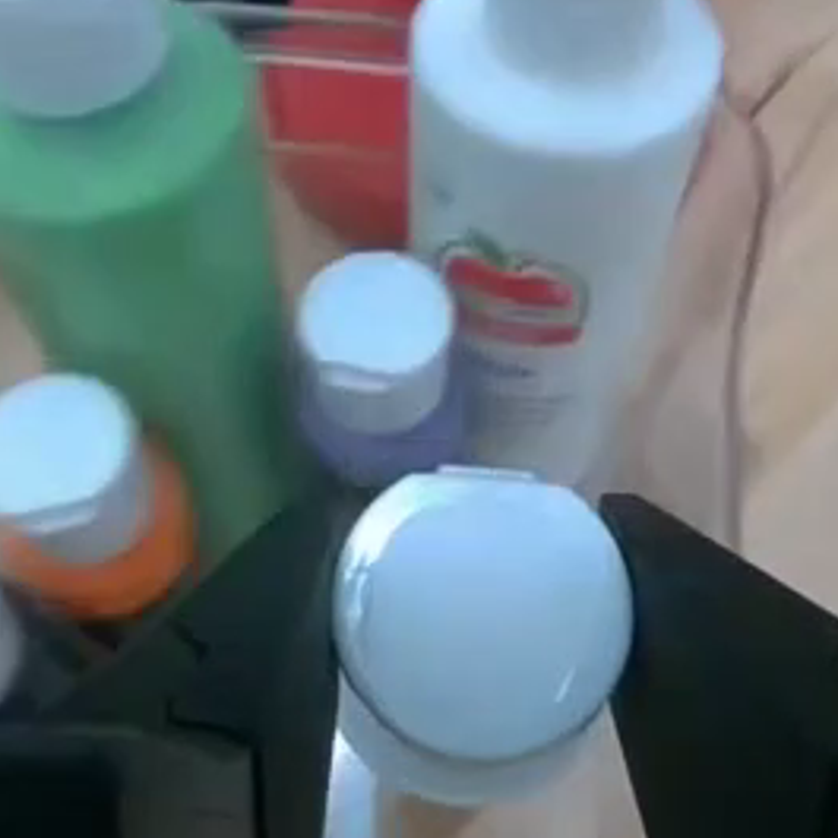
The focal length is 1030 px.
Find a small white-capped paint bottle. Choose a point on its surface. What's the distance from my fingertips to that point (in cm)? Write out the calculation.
Where the fingertips would meet: at (496, 536), depth ~ 11.0 cm
Small white-capped paint bottle: at (482, 615), depth ~ 8.8 cm
Forward = object depth - fingertip depth = 8.8 - 11.0 = -2.2 cm
Right of the fingertips ~ -0.3 cm
Down from the fingertips ~ 0.3 cm
Distance = sqrt(forward**2 + right**2 + down**2) = sqrt((-2.2)**2 + (-0.3)**2 + 0.3**2) = 2.2 cm
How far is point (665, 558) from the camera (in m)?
0.088
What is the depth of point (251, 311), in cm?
18.5
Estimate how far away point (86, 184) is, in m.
0.146
